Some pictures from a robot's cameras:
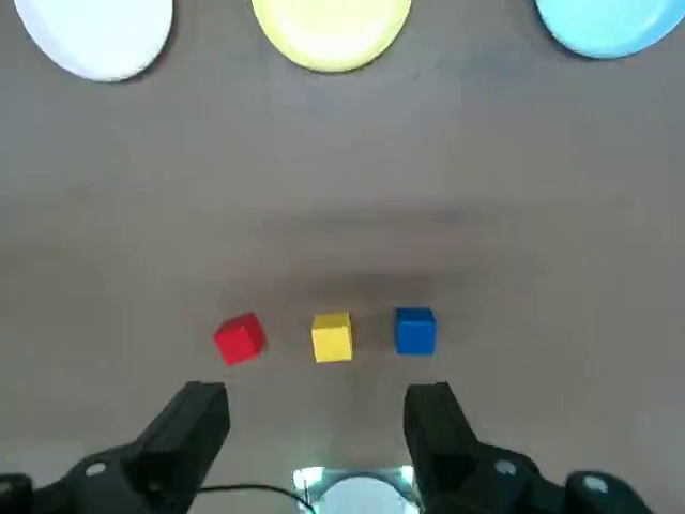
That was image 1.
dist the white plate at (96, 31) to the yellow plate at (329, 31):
27.9 cm
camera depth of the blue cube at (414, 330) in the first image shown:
54.1 cm
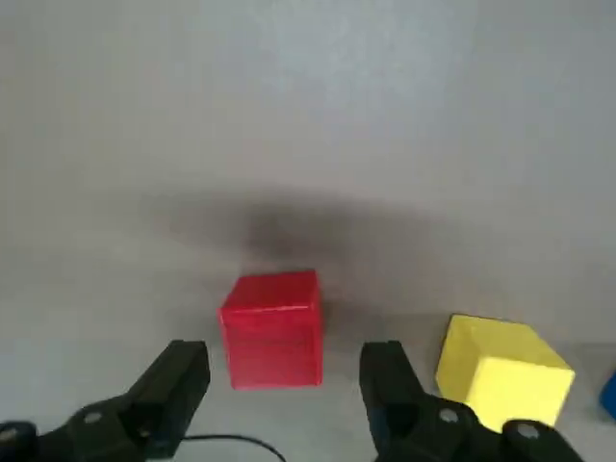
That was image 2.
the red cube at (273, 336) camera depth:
18.6 cm
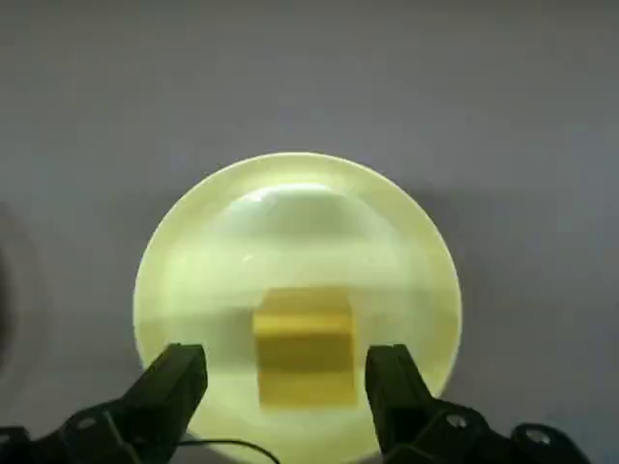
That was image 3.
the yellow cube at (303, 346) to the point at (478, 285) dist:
11.9 cm
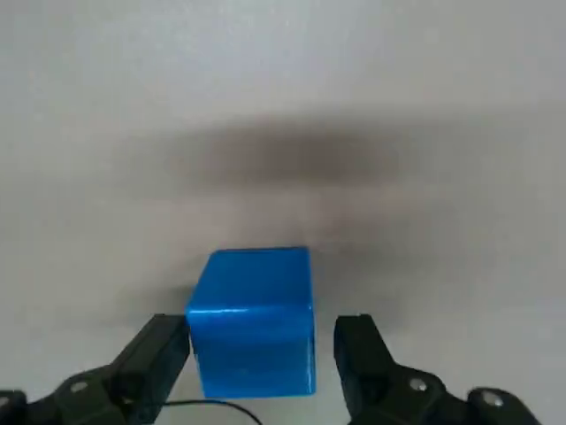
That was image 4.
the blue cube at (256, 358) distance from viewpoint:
13.6 cm
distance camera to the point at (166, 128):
15.3 cm
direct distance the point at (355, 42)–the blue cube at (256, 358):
13.3 cm
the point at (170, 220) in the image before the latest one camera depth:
21.2 cm
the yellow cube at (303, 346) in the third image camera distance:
17.4 cm
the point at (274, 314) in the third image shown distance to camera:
18.0 cm
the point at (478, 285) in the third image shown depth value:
22.6 cm
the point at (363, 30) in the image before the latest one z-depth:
21.2 cm
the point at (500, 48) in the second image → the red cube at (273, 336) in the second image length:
19.1 cm
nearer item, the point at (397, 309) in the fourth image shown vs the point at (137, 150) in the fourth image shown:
the point at (137, 150) in the fourth image shown
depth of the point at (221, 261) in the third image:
22.3 cm
